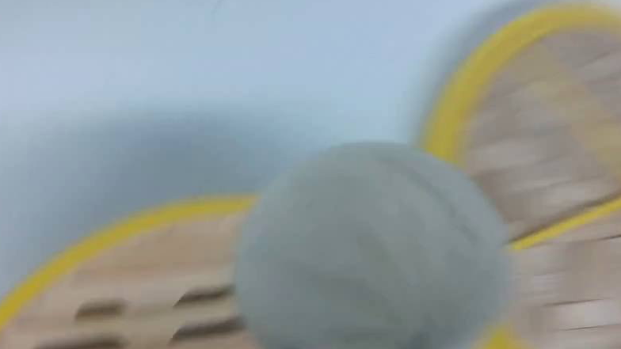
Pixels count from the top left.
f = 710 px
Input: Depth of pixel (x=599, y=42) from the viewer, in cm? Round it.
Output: 41 cm
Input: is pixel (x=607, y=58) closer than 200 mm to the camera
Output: No
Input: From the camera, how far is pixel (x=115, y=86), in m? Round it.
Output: 0.35 m
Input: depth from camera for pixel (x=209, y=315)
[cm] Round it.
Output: 31 cm
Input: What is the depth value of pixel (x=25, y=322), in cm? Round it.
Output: 27 cm
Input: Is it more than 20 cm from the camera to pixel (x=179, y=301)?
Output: Yes
